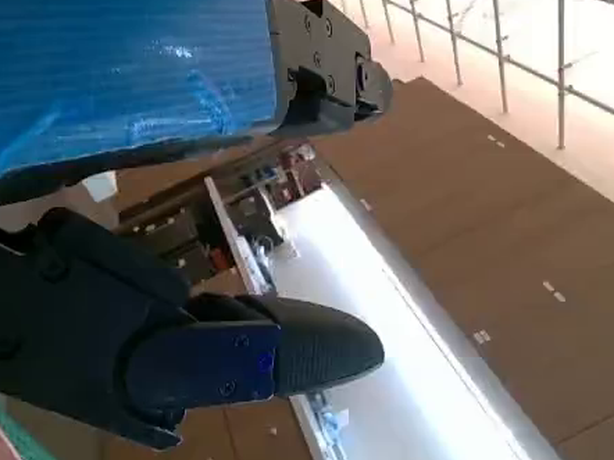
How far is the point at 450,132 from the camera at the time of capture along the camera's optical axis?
3095mm

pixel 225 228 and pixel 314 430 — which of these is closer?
pixel 314 430

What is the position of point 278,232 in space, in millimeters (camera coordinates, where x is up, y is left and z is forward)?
(-16, 172, 3258)

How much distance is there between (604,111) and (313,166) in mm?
1656

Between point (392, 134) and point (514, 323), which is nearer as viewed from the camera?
point (514, 323)

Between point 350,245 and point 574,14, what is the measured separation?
1.704 meters

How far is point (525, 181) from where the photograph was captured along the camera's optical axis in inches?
104.20

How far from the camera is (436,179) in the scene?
2.843m

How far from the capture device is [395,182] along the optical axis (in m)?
2.923

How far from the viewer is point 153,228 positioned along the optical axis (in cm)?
338.1

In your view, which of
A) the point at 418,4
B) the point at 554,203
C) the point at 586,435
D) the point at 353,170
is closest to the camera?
the point at 586,435

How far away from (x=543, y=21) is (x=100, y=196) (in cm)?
288.8

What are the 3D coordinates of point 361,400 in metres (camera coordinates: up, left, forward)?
(-0.768, -0.245, 2.462)

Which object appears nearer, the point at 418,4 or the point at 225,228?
the point at 225,228

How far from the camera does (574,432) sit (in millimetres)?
1751

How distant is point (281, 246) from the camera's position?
3287 millimetres

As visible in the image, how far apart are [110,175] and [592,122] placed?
2.874 metres

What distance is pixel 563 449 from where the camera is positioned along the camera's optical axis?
5.663 feet

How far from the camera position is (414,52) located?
4282 millimetres

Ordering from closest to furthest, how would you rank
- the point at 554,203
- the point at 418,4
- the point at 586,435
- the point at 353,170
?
the point at 586,435 → the point at 554,203 → the point at 353,170 → the point at 418,4

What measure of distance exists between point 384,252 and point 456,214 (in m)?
0.401

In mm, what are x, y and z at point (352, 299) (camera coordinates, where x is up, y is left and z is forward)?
(-364, -235, 2876)

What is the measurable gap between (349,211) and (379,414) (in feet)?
3.792
